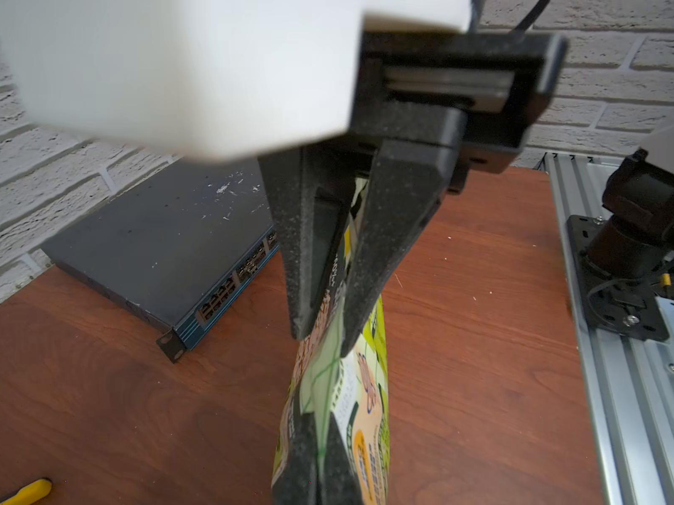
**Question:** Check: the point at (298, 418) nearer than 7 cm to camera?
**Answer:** no

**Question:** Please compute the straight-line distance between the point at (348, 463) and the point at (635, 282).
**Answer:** I'd say 0.478 m.

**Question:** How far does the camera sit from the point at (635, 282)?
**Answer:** About 0.376 m from the camera.

